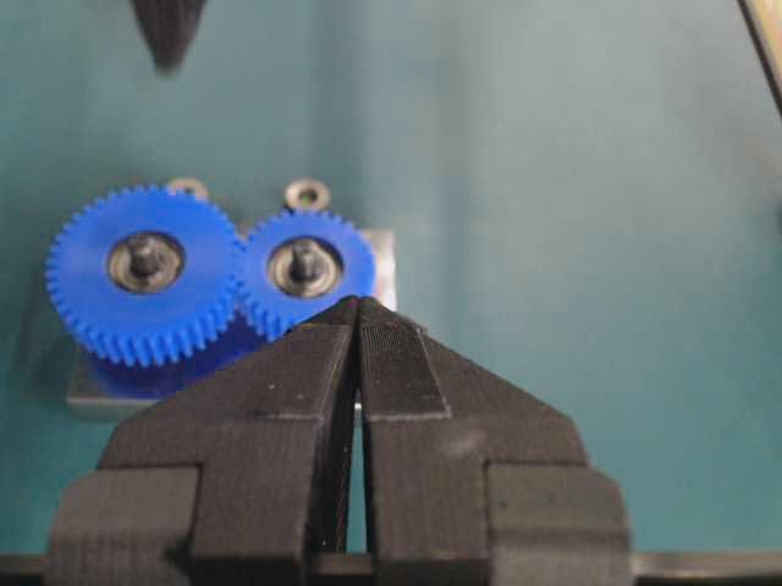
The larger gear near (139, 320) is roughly 0.083 meters across.
